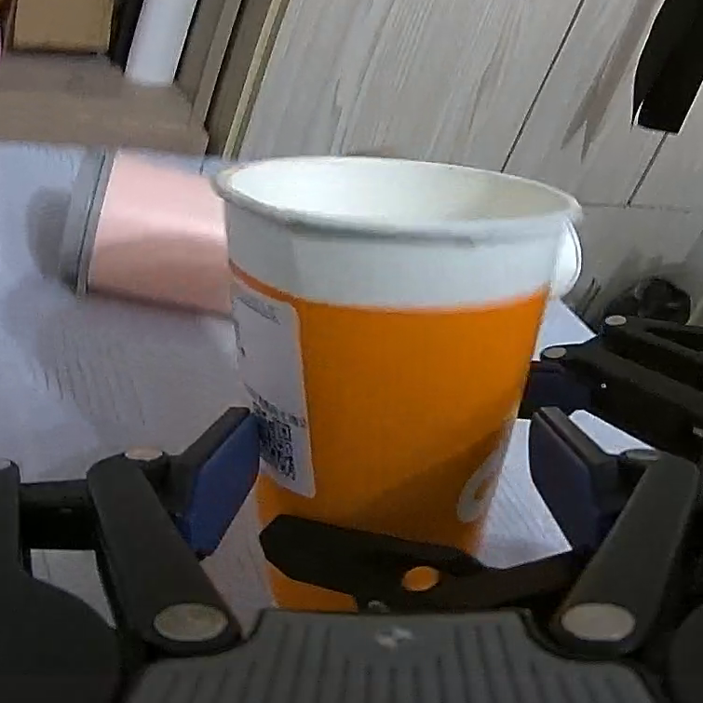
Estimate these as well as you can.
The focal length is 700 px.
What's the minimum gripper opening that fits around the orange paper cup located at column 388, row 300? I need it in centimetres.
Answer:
The breadth of the orange paper cup located at column 388, row 300 is about 6.1 cm.
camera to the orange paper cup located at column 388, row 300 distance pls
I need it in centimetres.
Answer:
The camera sees the orange paper cup located at column 388, row 300 at a depth of 12.4 cm.
